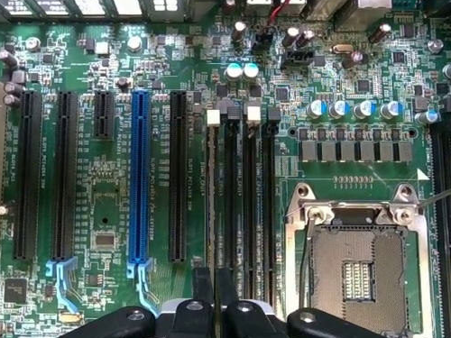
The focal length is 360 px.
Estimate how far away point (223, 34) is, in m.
0.203
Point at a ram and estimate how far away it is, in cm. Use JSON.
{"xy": [211, 196], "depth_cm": 19.3}
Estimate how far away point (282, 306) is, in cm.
18.6
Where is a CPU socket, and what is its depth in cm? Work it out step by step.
Pixel: (360, 267)
Opposite edges: (285, 267), (429, 269)
Size in the image = sqrt((429 - 285)^2 + (269 - 267)^2) = 144 px
Physical size: about 7.7 cm
Distance from the camera = focal length * physical size / size in the image = 360 * 7.7 / 144 = 19.2 cm
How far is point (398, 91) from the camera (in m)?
0.198
